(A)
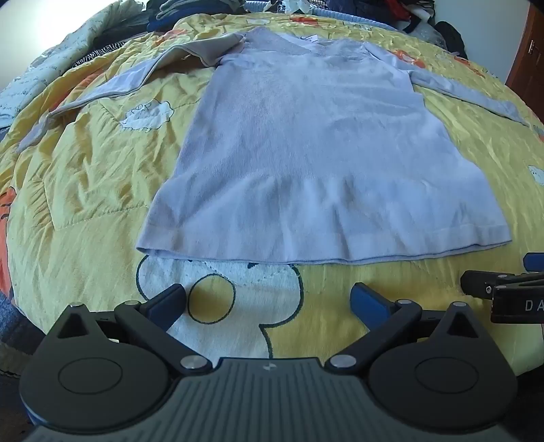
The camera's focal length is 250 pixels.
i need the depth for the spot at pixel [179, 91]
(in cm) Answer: 26.7 cm.
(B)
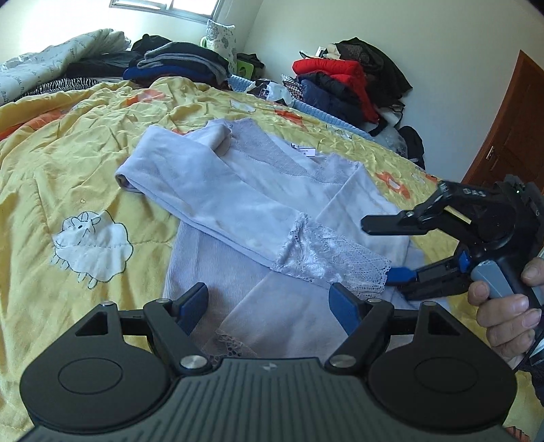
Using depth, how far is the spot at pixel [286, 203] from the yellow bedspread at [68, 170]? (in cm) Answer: 23.6 cm.
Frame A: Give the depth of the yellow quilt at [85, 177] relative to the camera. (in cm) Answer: 18.9 cm.
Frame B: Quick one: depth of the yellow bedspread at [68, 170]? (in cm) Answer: 19.1 cm.
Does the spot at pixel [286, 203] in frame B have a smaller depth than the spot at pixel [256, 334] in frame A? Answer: No.
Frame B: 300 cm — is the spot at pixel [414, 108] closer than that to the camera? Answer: Yes.
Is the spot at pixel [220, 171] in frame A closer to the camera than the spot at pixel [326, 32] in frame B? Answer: Yes.
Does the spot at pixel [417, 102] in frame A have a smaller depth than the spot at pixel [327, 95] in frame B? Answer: Yes.
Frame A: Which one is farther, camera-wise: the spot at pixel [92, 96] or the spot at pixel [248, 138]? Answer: The spot at pixel [92, 96].
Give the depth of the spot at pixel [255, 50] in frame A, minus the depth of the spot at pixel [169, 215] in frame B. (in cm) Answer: 15.0 cm.
